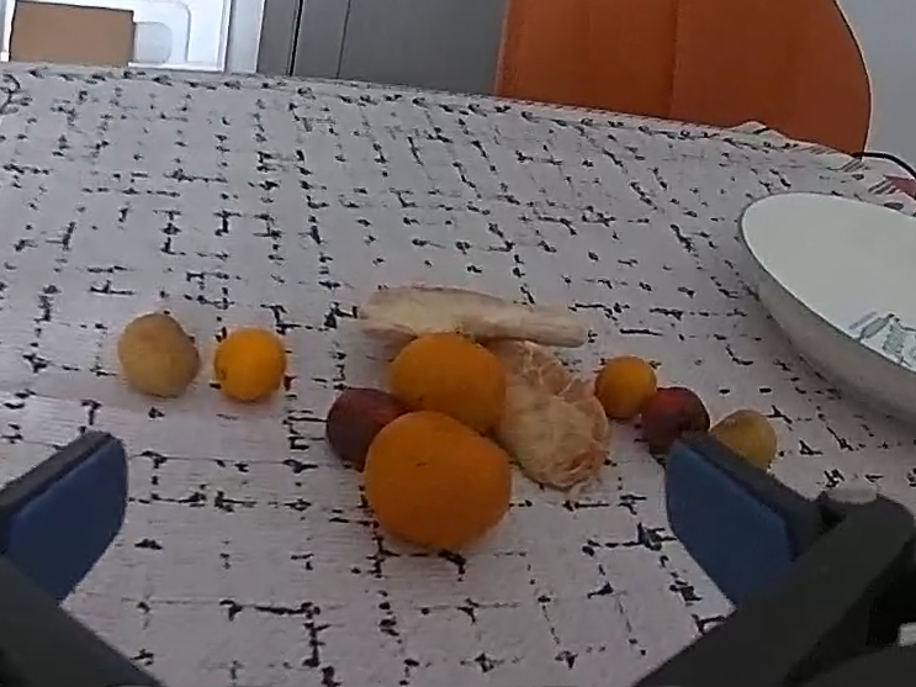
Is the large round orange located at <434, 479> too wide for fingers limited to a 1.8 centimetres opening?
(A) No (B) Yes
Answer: B
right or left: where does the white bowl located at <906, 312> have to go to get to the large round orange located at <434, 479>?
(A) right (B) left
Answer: B
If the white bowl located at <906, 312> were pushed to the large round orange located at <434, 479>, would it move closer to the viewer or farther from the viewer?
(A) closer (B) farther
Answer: A
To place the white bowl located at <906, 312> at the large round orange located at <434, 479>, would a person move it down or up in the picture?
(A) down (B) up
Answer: A
